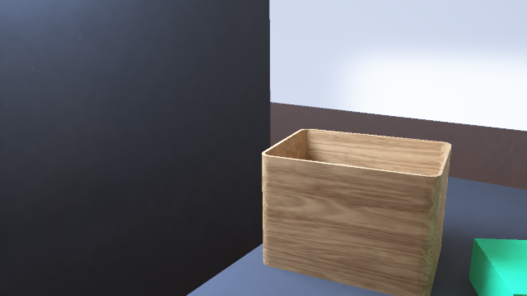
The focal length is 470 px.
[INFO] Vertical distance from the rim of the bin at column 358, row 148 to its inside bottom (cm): 18 cm
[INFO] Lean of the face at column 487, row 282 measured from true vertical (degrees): 0°
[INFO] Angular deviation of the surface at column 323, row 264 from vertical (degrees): 0°
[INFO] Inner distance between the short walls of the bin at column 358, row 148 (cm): 26 cm
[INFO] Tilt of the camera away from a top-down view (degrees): 74°
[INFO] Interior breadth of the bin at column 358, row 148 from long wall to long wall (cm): 18 cm
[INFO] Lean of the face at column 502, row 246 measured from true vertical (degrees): 90°
